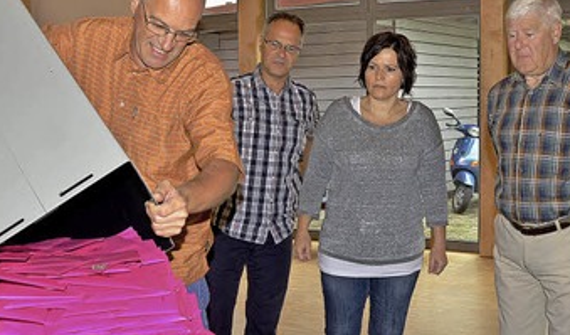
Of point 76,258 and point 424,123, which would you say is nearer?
point 76,258

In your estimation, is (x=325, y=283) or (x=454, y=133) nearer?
(x=325, y=283)

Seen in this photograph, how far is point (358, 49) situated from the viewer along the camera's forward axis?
9069 mm

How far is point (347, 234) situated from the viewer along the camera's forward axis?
3.40 meters

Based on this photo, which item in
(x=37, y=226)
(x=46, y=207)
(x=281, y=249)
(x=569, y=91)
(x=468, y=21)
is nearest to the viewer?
(x=46, y=207)

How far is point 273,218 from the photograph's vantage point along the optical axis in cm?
372

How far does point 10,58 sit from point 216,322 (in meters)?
2.31

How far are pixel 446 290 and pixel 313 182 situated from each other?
133 inches

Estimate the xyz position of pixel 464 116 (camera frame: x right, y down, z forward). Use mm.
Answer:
(1858, -519, 8760)

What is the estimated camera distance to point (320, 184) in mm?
3593

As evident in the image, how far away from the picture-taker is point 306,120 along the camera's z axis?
3.95 m

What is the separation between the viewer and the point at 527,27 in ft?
9.94

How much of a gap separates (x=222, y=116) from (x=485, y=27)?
20.5 feet

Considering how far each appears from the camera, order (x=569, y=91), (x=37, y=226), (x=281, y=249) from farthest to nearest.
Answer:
1. (x=281, y=249)
2. (x=569, y=91)
3. (x=37, y=226)

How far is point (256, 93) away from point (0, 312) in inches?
96.9

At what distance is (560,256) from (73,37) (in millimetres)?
1827

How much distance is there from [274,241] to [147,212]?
210 centimetres

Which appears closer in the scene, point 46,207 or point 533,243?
point 46,207

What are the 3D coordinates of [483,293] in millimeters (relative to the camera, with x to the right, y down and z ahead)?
(1540, 977, 6501)

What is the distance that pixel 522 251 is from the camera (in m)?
3.12

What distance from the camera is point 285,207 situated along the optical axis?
379cm

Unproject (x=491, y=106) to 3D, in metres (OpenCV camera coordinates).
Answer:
(0.81, -0.24, 3.31)

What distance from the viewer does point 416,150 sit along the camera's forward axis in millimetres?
3441
